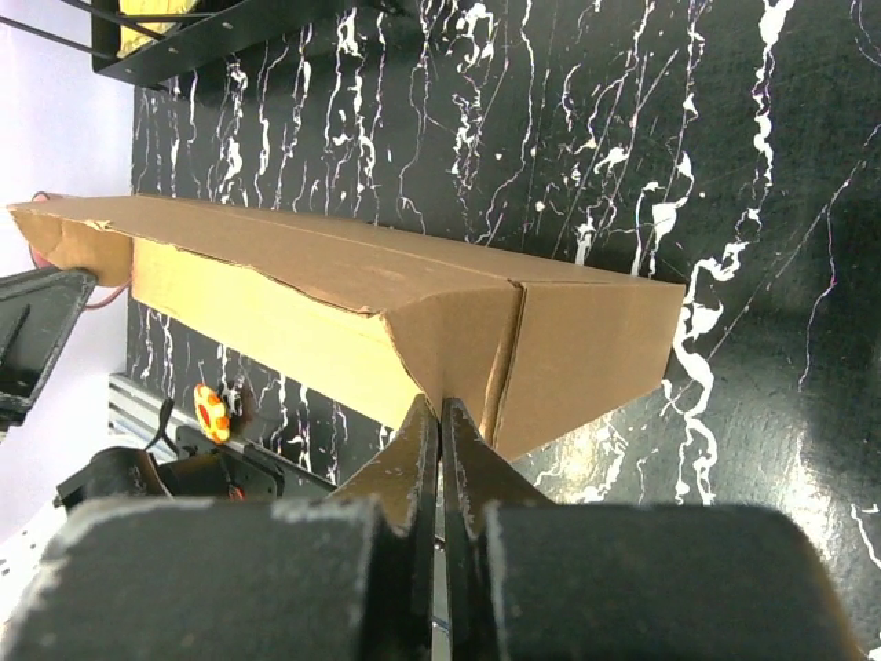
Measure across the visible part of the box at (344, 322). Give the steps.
Physical span ~ 33.5 cm
Opposite edges: (56, 265), (657, 384)
Span in the image = sqrt((657 - 56)**2 + (384 - 265)**2) = 613 px
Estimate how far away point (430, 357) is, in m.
0.138
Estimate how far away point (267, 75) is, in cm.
51.5
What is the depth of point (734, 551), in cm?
3.2
